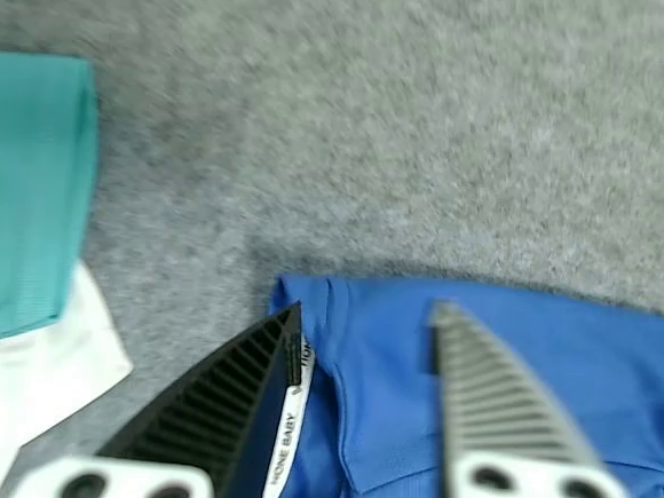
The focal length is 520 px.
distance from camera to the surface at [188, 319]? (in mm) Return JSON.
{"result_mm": 201}
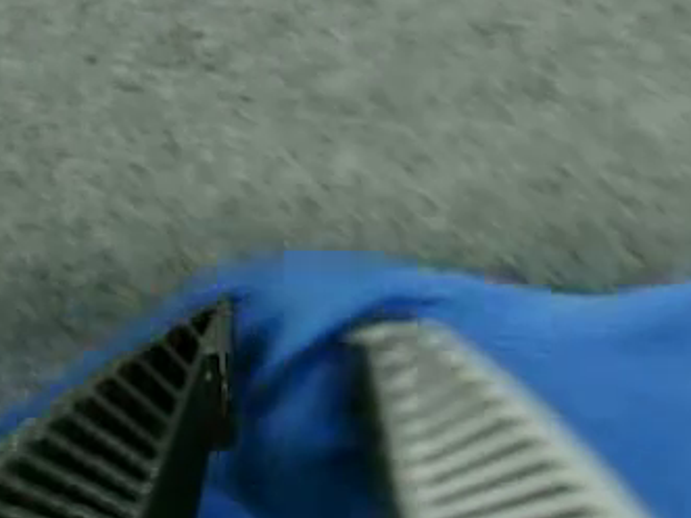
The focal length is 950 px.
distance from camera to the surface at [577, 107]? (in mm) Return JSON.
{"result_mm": 304}
